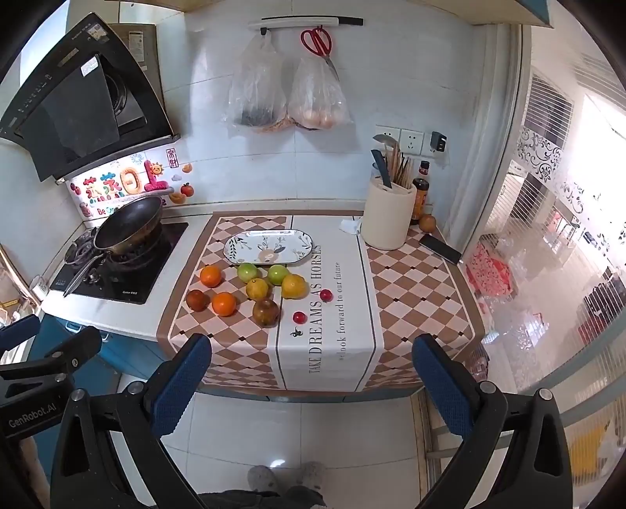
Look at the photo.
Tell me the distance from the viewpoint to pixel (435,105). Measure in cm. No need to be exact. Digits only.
60
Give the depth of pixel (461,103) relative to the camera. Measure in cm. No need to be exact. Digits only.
57
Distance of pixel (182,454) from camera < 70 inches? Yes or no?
Yes
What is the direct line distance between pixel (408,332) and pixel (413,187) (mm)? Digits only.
415
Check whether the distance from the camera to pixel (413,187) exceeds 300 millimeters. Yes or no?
Yes
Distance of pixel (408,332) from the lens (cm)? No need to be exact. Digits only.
54
